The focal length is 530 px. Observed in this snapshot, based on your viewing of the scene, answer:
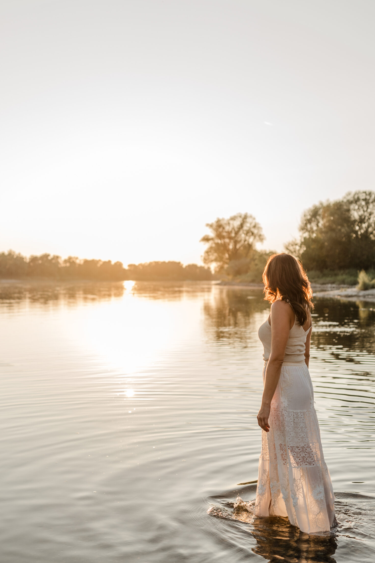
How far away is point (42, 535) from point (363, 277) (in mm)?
48839

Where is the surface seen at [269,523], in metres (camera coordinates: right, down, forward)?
(0.68, 2.00, 4.41)

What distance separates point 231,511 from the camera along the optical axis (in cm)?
473

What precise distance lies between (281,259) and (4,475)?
3.87 metres

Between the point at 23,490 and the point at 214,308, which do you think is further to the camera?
the point at 214,308

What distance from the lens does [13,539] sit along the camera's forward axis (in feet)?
14.0

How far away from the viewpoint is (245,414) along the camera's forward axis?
8422 mm

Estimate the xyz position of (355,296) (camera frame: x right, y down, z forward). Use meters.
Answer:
(14.64, 1.33, 46.43)

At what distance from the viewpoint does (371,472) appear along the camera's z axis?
225 inches

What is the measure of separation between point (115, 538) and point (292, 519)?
142 centimetres

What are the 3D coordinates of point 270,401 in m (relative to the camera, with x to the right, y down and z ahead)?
(0.63, 0.92, 4.07)

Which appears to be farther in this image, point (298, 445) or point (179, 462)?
point (179, 462)

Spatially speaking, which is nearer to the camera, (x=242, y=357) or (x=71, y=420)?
(x=71, y=420)

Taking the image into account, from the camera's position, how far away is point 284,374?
4115 millimetres

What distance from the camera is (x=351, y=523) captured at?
4.37 meters

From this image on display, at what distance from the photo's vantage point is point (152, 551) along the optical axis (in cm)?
406

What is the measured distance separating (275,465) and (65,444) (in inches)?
141

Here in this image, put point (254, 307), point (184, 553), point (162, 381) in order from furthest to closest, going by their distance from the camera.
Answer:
point (254, 307) > point (162, 381) > point (184, 553)

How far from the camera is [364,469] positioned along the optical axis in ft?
19.1

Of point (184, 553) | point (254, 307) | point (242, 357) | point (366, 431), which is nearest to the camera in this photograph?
point (184, 553)

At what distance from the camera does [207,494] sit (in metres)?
5.19

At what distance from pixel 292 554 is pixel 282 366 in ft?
4.46

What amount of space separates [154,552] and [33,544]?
3.20 ft
